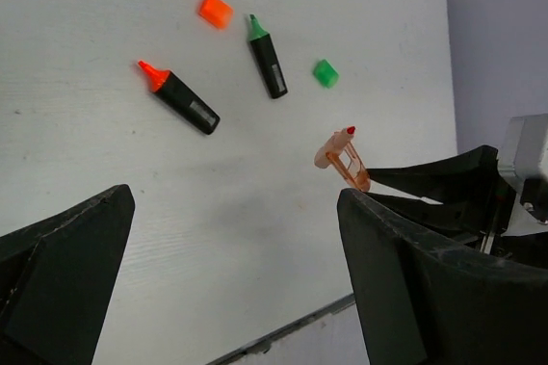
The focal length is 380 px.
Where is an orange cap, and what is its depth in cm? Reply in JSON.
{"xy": [214, 10], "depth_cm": 39.5}
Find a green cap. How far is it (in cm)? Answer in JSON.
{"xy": [326, 74], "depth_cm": 50.0}
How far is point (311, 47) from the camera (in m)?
0.50
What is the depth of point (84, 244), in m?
0.11
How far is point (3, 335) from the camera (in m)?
0.07
